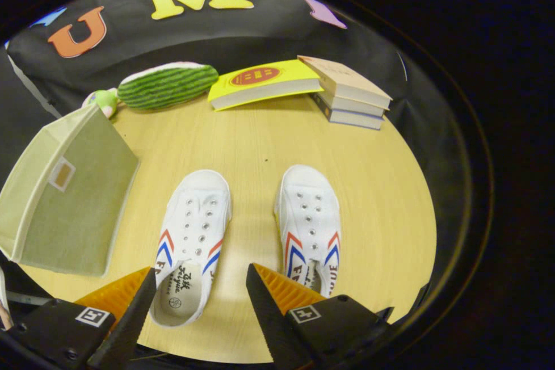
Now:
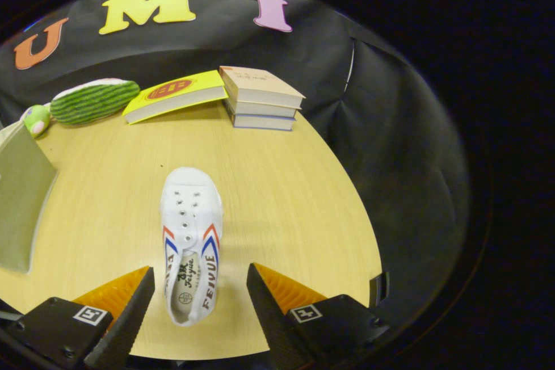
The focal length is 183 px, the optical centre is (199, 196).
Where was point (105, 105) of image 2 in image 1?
[185, 89]
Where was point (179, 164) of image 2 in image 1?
[286, 159]
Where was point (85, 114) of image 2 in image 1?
[163, 98]
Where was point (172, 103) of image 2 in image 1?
[264, 91]
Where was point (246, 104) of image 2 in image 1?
[341, 99]
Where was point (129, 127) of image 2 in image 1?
[215, 114]
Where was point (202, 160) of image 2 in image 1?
[309, 156]
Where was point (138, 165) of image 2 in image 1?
[241, 157]
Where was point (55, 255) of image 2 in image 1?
[140, 256]
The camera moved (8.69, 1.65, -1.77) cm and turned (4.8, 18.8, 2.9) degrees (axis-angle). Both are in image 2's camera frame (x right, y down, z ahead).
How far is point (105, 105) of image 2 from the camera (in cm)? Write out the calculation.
In image 1: (185, 89)
Lens distortion: too large to triangulate
Depth by eye ~ 40.8 cm
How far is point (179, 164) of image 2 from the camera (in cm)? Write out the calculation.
In image 1: (286, 159)
Lens distortion: too large to triangulate
Depth by eye ~ 34.5 cm
